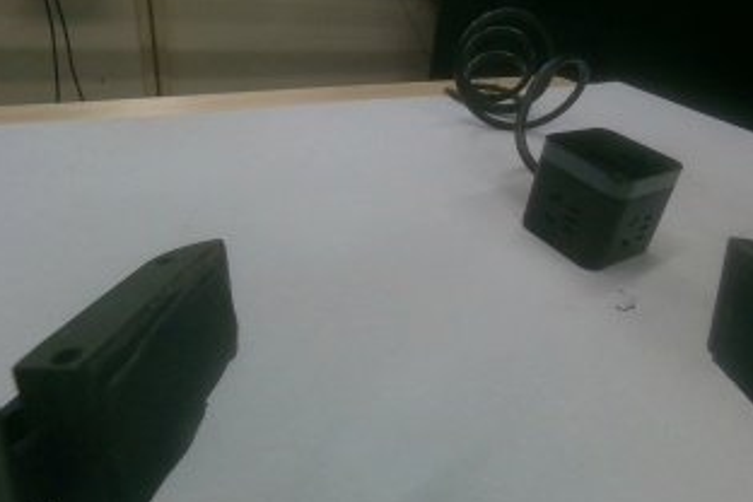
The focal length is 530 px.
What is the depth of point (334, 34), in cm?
164.4
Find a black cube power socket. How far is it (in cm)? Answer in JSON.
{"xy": [606, 179], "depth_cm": 26.2}
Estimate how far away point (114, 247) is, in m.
0.240
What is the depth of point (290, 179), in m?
0.320
